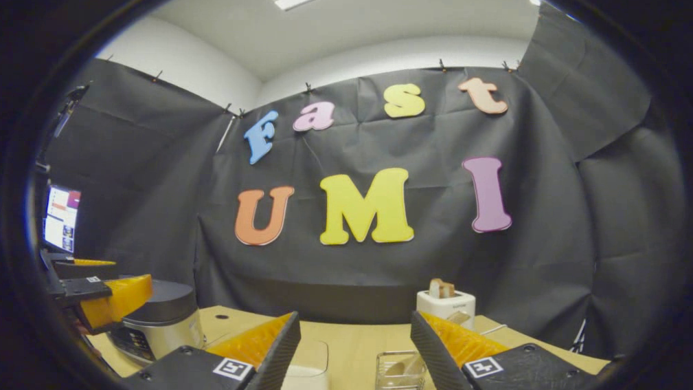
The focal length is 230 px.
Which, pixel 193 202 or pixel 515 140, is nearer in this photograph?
pixel 515 140

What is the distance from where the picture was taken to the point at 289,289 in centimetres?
81.1

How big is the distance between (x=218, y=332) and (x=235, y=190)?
2.804ft

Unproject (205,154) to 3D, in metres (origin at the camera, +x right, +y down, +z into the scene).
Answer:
(-0.892, -0.338, 1.229)

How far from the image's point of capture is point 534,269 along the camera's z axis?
0.545 meters

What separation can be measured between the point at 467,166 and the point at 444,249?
0.359 m

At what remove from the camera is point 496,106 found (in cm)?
78.8

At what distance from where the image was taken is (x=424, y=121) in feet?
2.990

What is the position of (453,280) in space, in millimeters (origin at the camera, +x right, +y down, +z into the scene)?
(368, 316, 652)

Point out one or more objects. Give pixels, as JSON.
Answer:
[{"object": "holder", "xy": [400, 377]}, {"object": "cooker", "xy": [161, 316]}, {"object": "rice box", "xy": [305, 377]}]

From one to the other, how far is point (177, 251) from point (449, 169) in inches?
53.31

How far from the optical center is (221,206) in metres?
1.121

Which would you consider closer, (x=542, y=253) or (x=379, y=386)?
(x=379, y=386)

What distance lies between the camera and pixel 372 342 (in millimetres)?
536

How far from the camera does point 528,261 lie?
56.7 centimetres

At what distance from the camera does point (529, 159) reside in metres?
0.668

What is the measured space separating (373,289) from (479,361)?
723mm

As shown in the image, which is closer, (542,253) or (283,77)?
(542,253)
